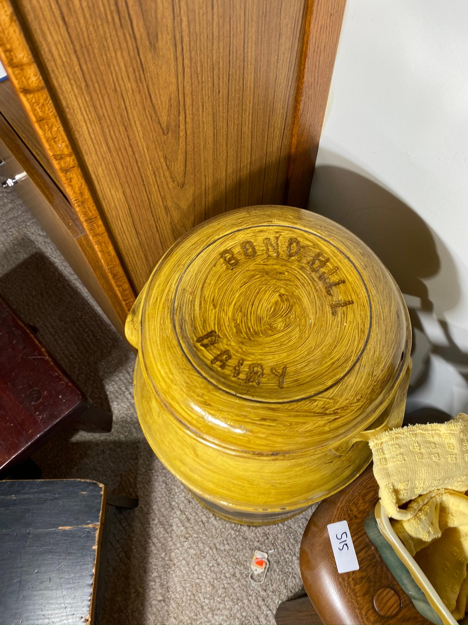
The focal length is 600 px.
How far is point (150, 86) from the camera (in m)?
0.65
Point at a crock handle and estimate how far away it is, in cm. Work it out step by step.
Position in the image: (390, 409)
Edge pixels: (366, 440), (412, 360)
Apparent size = sqrt((412 - 366)^2 + (440 - 360)^2) = 92 px
Physical size ≈ 10.6 cm
Depth = focal length * physical size / apparent size = 600 * 10.6 / 92 = 69.1 cm
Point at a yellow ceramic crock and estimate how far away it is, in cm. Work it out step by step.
Position in the image: (267, 360)
Edge pixels: (245, 521), (290, 208)
Apparent size = sqrt((290 - 245)^2 + (521 - 208)^2) = 316 px
Physical size ≈ 34.8 cm
Depth = focal length * physical size / apparent size = 600 * 34.8 / 316 = 66.1 cm
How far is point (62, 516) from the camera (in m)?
0.84
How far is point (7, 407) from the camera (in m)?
0.88
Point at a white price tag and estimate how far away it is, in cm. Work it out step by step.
Position in the image: (342, 547)
Edge pixels: (336, 523), (349, 571)
Apparent size = sqrt((349 - 336)^2 + (571 - 523)^2) = 50 px
Physical size ≈ 6.1 cm
Depth = focal length * physical size / apparent size = 600 * 6.1 / 50 = 73.2 cm
